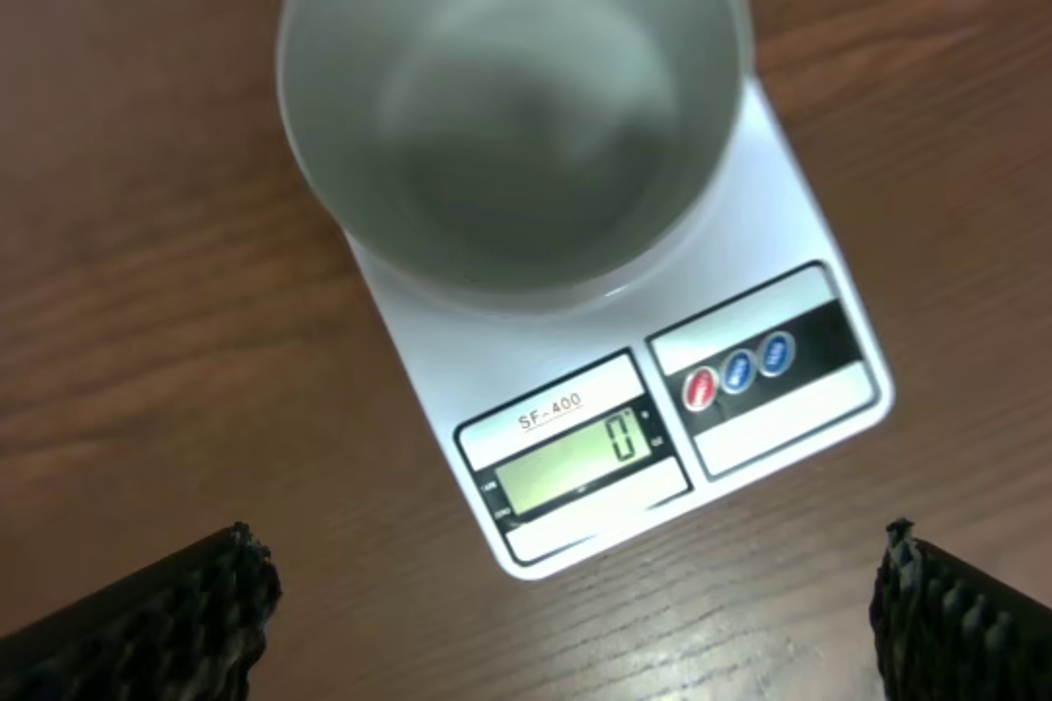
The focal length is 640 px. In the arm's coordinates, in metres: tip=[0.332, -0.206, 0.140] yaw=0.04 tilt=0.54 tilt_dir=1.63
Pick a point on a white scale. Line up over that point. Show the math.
White scale: at (618, 407)
Going straight down, the gripper lands at: (578, 480)
Offset right in the picture: about 0.014 m
Offset up in the picture: about 0.025 m
Picture right, in the arm's axes = (cos(yaw), sin(yaw)) = (cos(0.04), sin(0.04)) = (0.999, 0.040)
Picture up, in the arm's axes = (-sin(yaw), cos(yaw)) = (-0.040, 0.999)
Move = offset right * picture right + offset up * picture up = 0.014 * (0.999, 0.040) + 0.025 * (-0.040, 0.999) = (0.013, 0.026) m
Target = tip + move = (0.332, -0.206) + (0.013, 0.026) = (0.345, -0.180) m
Length of the move = sqrt(0.013^2 + 0.026^2) = 0.029 m
Lined up already (within 0.02 m)? 0.029 >= 0.02, so no
